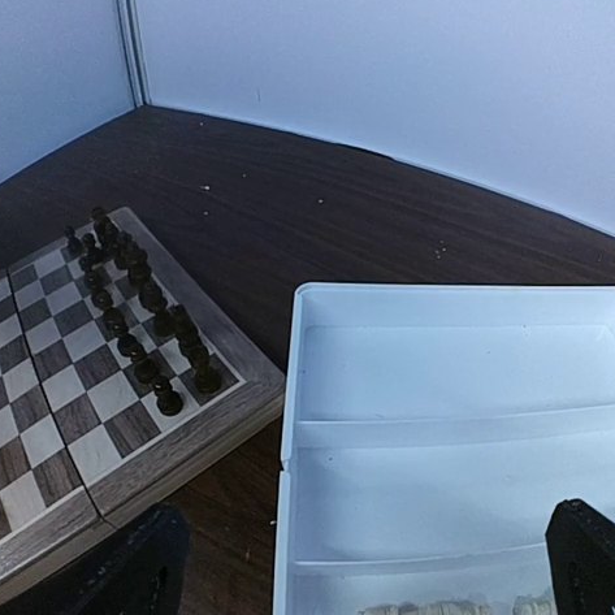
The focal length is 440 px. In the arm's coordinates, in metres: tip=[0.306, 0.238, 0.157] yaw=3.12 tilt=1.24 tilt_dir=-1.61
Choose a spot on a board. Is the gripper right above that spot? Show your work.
Board: at (78, 442)
Where the gripper would land: (361, 609)
Error right in the picture ≈ -0.174 m
Error up in the picture ≈ 0.075 m
Picture right, in the arm's axes = (cos(yaw), sin(yaw)) = (cos(3.12), sin(3.12)) = (-1.000, 0.022)
Picture up, in the arm's axes = (-sin(yaw), cos(yaw)) = (-0.022, -1.000)
Move = error right * picture right + error up * picture up = -0.174 * (-1.000, 0.022) + 0.075 * (-0.022, -1.000) = (0.172, -0.079) m
Goal = tip + move = (0.306, 0.238) + (0.172, -0.079) = (0.478, 0.159) m
Distance to move = sqrt(0.172^2 + (-0.079)^2) = 0.189 m
Lined up (within 0.02 m)? 0.189 >= 0.02, so no
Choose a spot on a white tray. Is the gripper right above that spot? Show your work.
White tray: at (451, 410)
Where the gripper would land: (361, 609)
Error right in the picture ≈ 0.061 m
Error up in the picture ≈ 0.127 m
Picture right, in the arm's axes = (cos(yaw), sin(yaw)) = (cos(3.12), sin(3.12)) = (-1.000, 0.022)
Picture up, in the arm's axes = (-sin(yaw), cos(yaw)) = (-0.022, -1.000)
Move = error right * picture right + error up * picture up = 0.061 * (-1.000, 0.022) + 0.127 * (-0.022, -1.000) = (-0.064, -0.126) m
Goal = tip + move = (0.306, 0.238) + (-0.064, -0.126) = (0.242, 0.112) m
Distance to move = sqrt((-0.064)^2 + (-0.126)^2) = 0.141 m
Lined up (within 0.02 m)? 0.141 >= 0.02, so no
